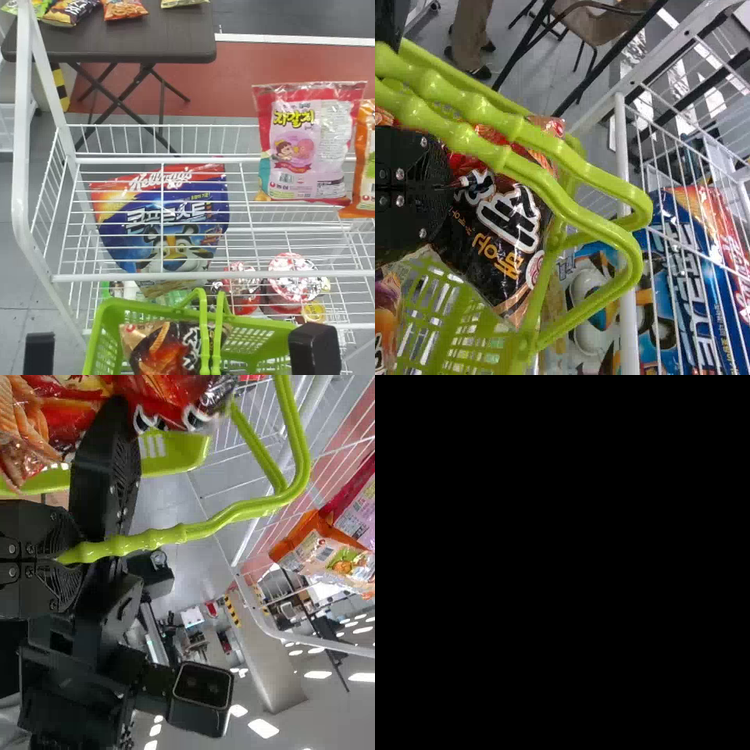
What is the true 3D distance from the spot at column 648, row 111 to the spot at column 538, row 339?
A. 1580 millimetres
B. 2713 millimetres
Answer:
B
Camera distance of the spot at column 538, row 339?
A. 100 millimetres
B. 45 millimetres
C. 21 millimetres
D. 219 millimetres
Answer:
D
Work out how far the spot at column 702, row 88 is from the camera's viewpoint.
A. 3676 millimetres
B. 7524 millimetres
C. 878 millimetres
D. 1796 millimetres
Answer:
D
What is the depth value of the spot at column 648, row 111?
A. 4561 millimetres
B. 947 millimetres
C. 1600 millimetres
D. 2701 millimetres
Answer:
D
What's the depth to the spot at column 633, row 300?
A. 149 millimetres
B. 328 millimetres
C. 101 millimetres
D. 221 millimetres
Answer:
D
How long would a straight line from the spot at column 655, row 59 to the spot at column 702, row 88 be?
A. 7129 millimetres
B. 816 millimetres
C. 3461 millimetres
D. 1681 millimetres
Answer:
D
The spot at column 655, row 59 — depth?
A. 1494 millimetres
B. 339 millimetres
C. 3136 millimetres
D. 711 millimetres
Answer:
B
